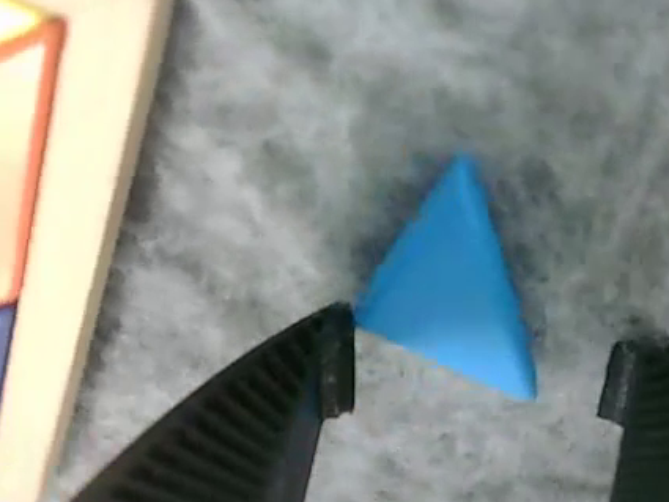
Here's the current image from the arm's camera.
Could you check which is nearer to the camera, the surface at (405,66) or the surface at (336,479)?
the surface at (405,66)
What's the range from the camera to the surface at (263,424), in centimetres? No need to be exact.
approx. 10 cm
What's the depth of the blue triangle @ (450,285) in this frame, in centimetres? No need to be exact.
approx. 11 cm
Find the depth of the tray @ (106,151). (in centimetres) No need to be exact.
approx. 10 cm
What distance is there between the tray @ (106,151) and the surface at (639,405), in centimetres? No need to be exact.
approx. 8 cm
I'm checking: the surface at (592,169) further than 7 cm from the camera? Write 1 for yes and 0 for no.
1
How far away from the viewer does the surface at (639,405) sit, in centimetres? No need to be exact.
approx. 10 cm
Give me the direct distance from the surface at (265,463) to the blue triangle @ (450,285). (in centimetres) No need to be exact.
approx. 4 cm
